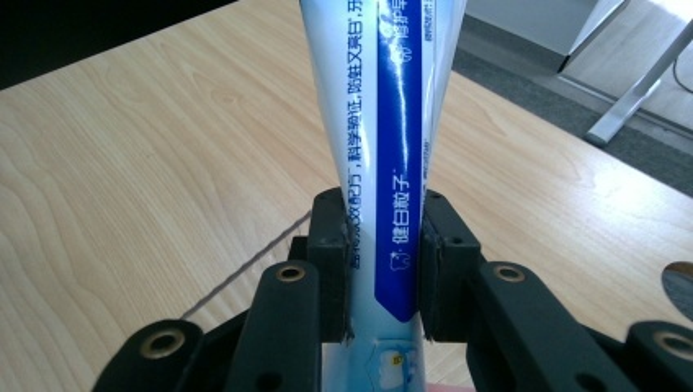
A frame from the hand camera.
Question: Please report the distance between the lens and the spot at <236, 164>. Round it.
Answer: 12 in

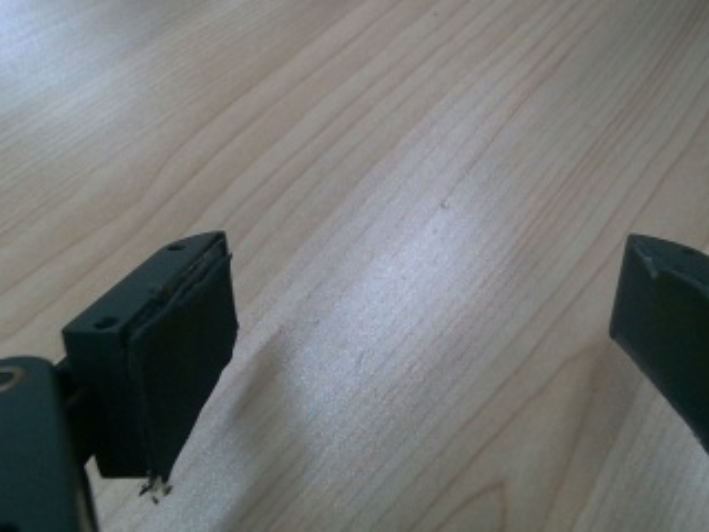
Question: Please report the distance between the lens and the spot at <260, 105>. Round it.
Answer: 6 in

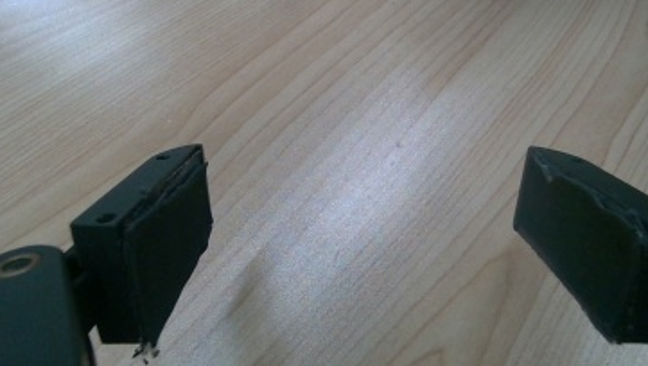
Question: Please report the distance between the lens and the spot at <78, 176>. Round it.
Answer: 6 in

